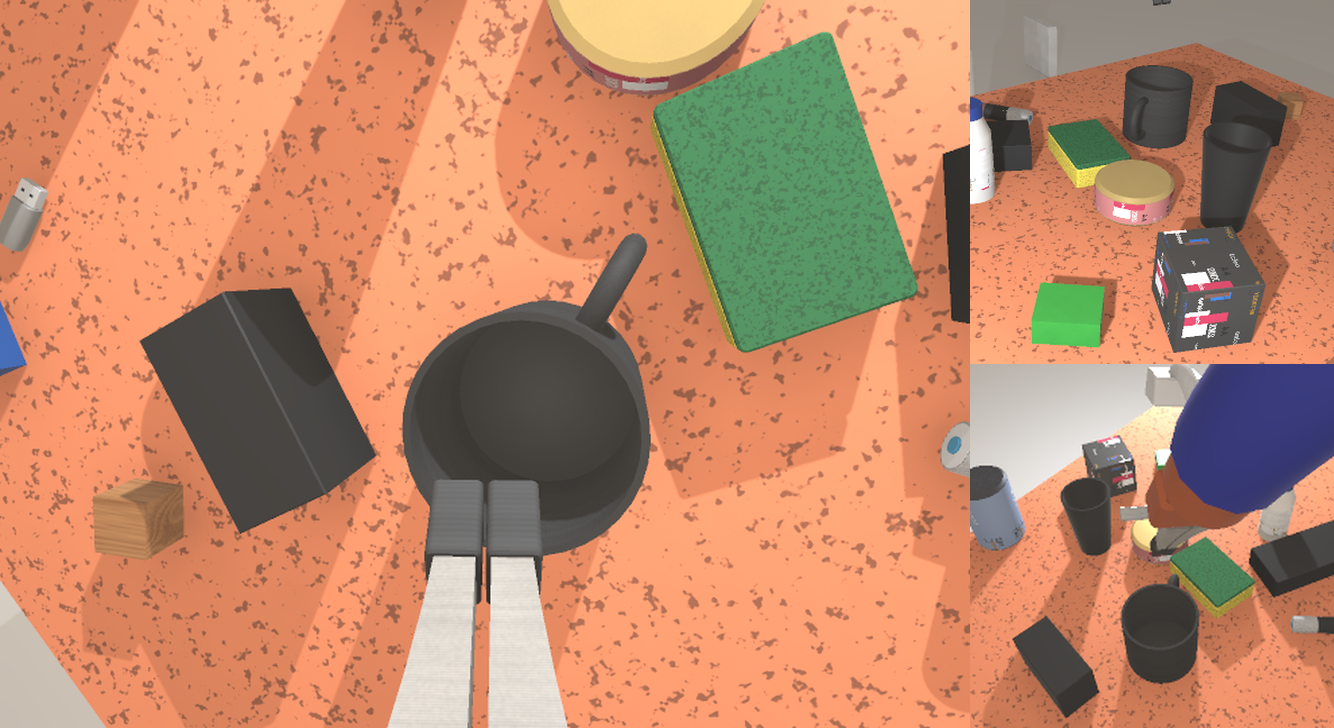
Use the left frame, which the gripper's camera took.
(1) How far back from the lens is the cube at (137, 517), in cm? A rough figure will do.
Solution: 33 cm or so.
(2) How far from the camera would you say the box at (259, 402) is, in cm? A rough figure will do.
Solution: Looks like 27 cm.
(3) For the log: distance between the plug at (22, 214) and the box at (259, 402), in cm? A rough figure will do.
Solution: They're about 18 cm apart.
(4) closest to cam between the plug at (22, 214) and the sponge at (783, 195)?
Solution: The sponge is closer.
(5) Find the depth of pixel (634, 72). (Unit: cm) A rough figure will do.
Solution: About 25 cm.
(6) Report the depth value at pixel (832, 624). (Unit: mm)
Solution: The depth is 294 mm.
